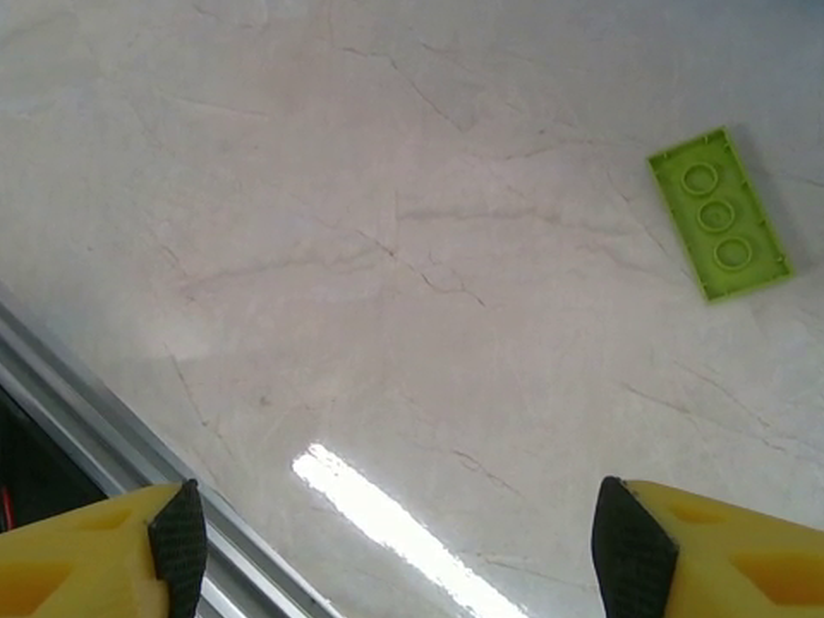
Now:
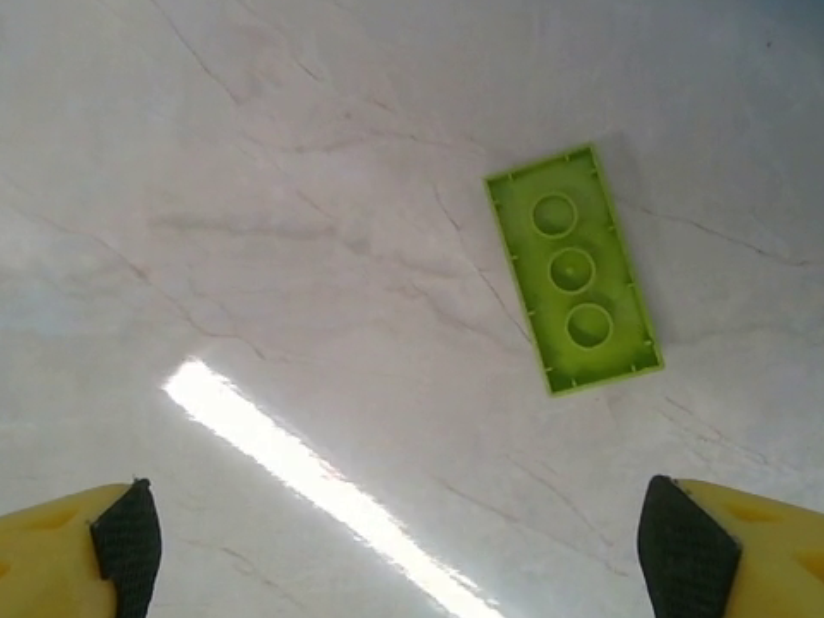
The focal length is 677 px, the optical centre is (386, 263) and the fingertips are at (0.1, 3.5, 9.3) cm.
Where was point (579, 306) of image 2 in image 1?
[724, 240]
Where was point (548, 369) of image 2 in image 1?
[704, 284]
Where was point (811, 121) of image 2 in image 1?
out of view
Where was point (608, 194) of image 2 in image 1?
[739, 162]
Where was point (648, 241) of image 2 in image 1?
[772, 194]
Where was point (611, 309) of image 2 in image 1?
[749, 240]
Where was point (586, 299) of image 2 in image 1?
[728, 234]
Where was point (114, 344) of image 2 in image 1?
[370, 304]
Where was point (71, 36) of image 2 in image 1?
[341, 100]
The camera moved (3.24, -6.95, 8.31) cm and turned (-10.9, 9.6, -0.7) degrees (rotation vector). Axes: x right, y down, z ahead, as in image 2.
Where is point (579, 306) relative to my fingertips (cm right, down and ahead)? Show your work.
Same point in image 1: (724, 240)
Lens distortion: small
Without the rotation = (724, 240) rotated by (10.9, -9.6, 0.7) degrees = (599, 118)
Disparity in y = 118 − 306 = -188 px
Pixels from centre = 118 − 263 = -145 px
Depth = (focal length × move down − pixels from centre × move ahead) ÷ disparity = (677 × (-6.95) − (-145) × 8.31) ÷ (-188) = (-4705.15 − (-1204.95)) ÷ (-188) = -3500.2 ÷ (-188) = 18.6 cm
Right of the camera = (x − centre x) × depth ÷ focal length = (579 − 386) × 18.6 ÷ 677 = 5.3 cm
Down from the camera = (y − centre y) × depth ÷ focal length = (306 − 263) × 18.6 ÷ 677 = 1.2 cm
From the fingertips = (right, down, depth) − fingertips = (5.3, 1.2, 18.6) − (0.1, 3.5, 9.3) = (5.2, -2.3, 9.3) cm
Would closing now pinch that exact spot? no
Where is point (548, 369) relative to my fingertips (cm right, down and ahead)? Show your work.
Same point in image 1: (704, 284)
Lens distortion: small
Without the rotation = (704, 284) rotated by (10.9, -9.6, 0.7) degrees = (578, 160)
Disparity in y = 160 − 369 = -209 px
Pixels from centre = 160 − 263 = -103 px
Depth = (focal length × move down − pixels from centre × move ahead) ÷ disparity = (677 × (-6.95) − (-103) × 8.31) ÷ (-209) = (-4705.15 − (-855.93)) ÷ (-209) = -3849.22 ÷ (-209) = 18.4 cm
Right of the camera = (x − centre x) × depth ÷ focal length = (548 − 386) × 18.4 ÷ 677 = 4.4 cm
Down from the camera = (y − centre y) × depth ÷ focal length = (369 − 263) × 18.4 ÷ 677 = 2.9 cm
From the fingertips = (right, down, depth) − fingertips = (4.4, 2.9, 18.4) − (0.1, 3.5, 9.3) = (4.3, -0.6, 9.1) cm
Would closing now pinch that exact spot? no
